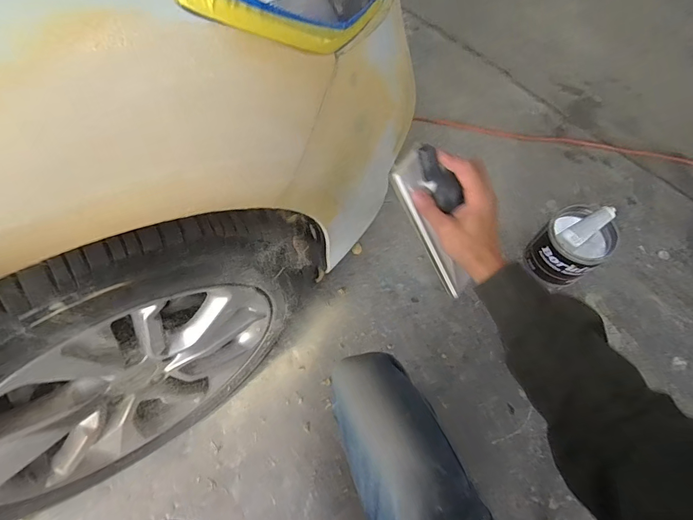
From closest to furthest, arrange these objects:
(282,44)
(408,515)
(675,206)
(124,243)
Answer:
(282,44), (124,243), (408,515), (675,206)

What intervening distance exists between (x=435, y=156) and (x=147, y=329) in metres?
0.42

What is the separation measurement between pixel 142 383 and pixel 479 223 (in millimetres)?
593

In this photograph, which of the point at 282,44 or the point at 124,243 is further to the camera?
the point at 124,243

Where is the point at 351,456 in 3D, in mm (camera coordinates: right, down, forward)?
(8, 316, 596)

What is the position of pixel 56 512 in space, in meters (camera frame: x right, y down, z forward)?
(-0.618, 0.537, 0.788)

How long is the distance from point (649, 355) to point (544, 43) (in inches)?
50.30

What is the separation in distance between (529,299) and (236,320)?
487mm

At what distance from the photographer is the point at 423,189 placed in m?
0.44

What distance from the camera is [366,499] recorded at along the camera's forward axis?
1.825 feet

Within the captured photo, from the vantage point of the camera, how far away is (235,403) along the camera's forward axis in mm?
864

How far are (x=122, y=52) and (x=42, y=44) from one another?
0.145 feet

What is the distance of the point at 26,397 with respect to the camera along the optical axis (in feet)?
1.46

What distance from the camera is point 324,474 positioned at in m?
0.80

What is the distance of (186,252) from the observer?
42.3 cm

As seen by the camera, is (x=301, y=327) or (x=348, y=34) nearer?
(x=348, y=34)

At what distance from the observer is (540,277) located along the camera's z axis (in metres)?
0.99

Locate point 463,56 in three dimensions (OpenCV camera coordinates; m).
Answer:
(0.389, -0.673, 1.224)

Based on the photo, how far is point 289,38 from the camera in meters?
0.34

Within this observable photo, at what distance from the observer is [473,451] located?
821mm

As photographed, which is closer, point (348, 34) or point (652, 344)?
point (348, 34)

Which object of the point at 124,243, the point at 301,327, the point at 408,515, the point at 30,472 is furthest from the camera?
the point at 301,327

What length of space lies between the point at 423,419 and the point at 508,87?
1075 mm
